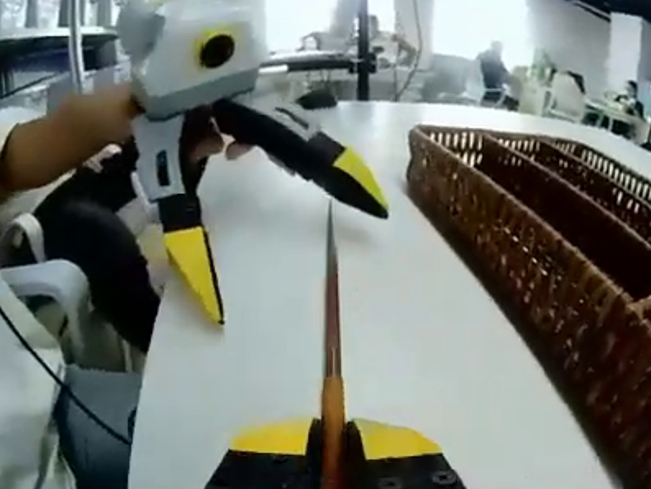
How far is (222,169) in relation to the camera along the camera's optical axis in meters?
0.361

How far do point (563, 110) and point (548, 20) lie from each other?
2.019 meters

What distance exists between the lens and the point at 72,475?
0.231 meters

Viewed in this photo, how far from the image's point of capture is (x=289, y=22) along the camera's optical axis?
130.68 inches

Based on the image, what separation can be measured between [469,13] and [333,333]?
187.74 inches

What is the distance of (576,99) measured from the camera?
2567 millimetres

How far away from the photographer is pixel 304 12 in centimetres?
326.6

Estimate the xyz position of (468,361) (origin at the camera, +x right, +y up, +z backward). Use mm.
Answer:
(65, -52, -143)

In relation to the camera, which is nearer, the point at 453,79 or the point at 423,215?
the point at 423,215

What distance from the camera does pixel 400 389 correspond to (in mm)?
132

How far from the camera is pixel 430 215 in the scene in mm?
263

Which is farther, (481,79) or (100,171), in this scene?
(481,79)

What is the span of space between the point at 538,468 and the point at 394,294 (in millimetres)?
116

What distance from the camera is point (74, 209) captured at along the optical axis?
0.653m

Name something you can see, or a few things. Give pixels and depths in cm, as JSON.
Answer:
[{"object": "utensil", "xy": [330, 314], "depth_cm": 16.6}, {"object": "wicker tray", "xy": [604, 283], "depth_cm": 10.7}]

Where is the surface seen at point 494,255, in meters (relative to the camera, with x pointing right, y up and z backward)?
(0.099, -0.005, -0.188)

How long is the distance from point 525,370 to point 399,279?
0.087 meters

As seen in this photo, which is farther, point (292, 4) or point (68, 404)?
point (292, 4)
